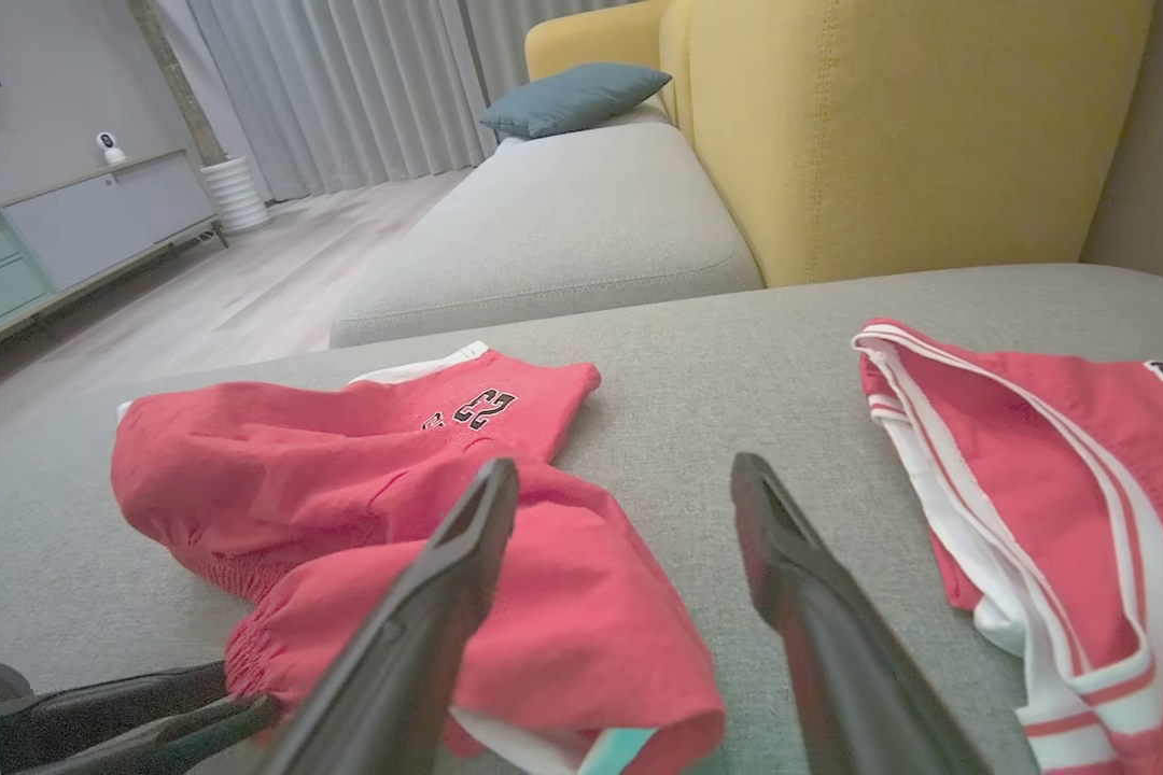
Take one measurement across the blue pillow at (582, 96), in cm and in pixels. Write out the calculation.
Real span ≈ 53.8 cm
Edge pixels: (493, 127), (656, 71)
Span in pixels = √((656 - 493)² + (127 - 71)²) = 172 px
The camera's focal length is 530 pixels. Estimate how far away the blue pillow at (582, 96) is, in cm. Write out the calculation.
Depth = focal length × real span / span in pixels = 530 × 53.8 / 172 = 165.8 cm
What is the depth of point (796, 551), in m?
0.08
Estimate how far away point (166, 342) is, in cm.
170.6
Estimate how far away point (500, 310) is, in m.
0.63
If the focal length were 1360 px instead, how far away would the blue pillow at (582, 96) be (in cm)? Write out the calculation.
Depth = focal length × real span / span in pixels = 1360 × 53.8 / 172 = 425.4 cm
